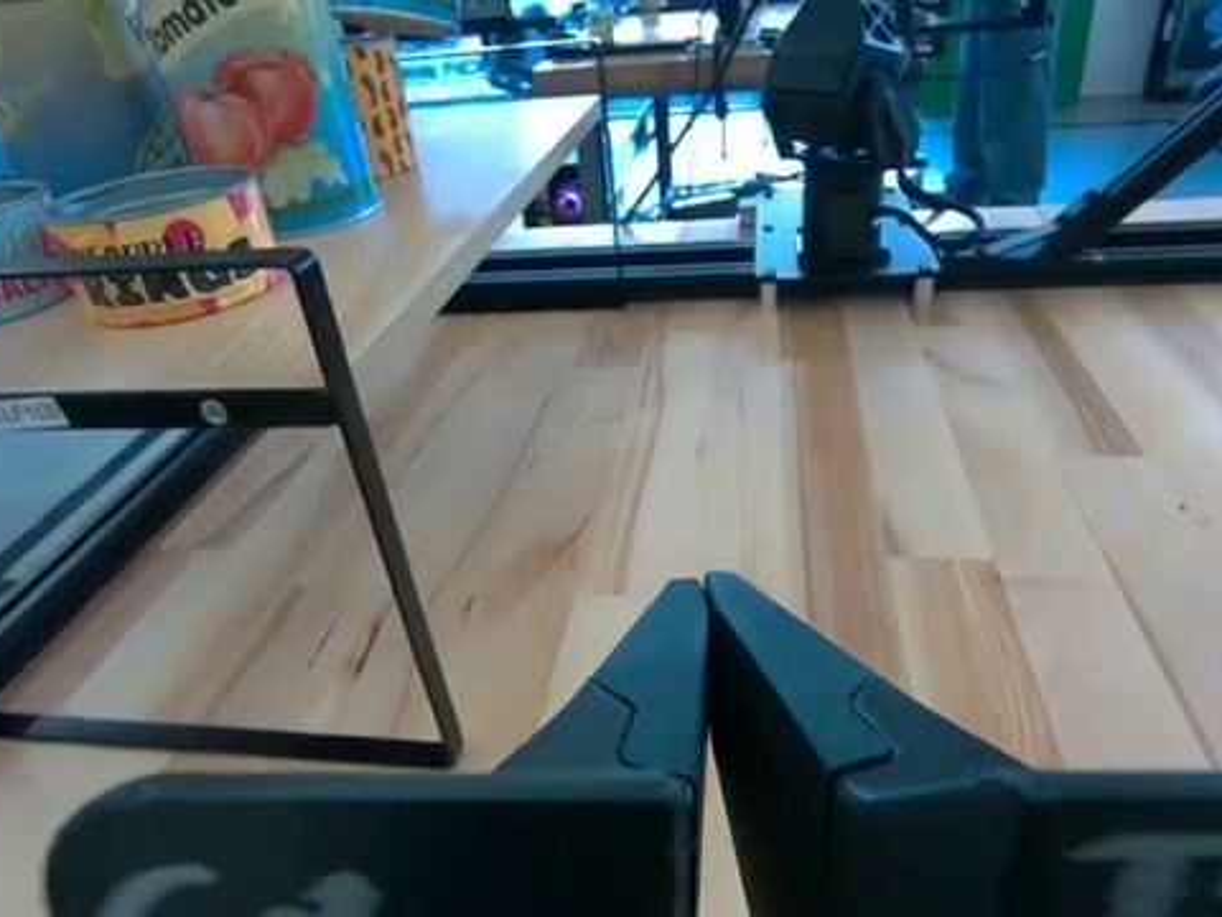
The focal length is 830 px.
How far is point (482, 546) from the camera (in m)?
0.384
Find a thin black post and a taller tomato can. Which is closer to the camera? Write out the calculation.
Thin black post: at (304, 266), depth ≈ 19.0 cm
Taller tomato can: at (248, 62), depth ≈ 28.3 cm
Comparison: 19.0 < 28.3
Closer: thin black post
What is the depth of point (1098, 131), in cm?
365.9
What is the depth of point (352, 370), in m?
0.215
